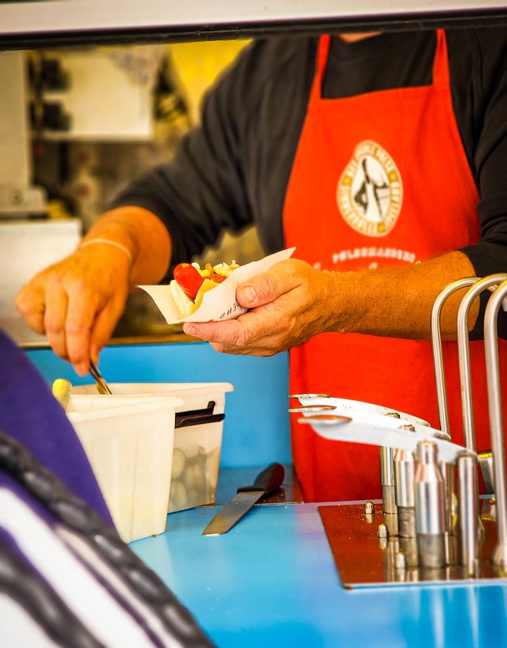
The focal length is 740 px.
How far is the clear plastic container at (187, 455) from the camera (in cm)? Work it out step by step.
Endpoints: (171, 383), (171, 512)
Real size ~ 22.4 cm
Size in the image = 512 - 383 = 129 px
Depth = focal length * real size / size in the image = 740 * 22.4 / 129 = 128.5 cm
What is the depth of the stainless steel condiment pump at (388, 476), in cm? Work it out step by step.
Endpoints: (387, 447), (388, 513)
Real size ~ 9.5 cm
Size in the image = sqrt((388 - 387)**2 + (513 - 447)**2) = 66 px
Depth = focal length * real size / size in the image = 740 * 9.5 / 66 = 106.5 cm
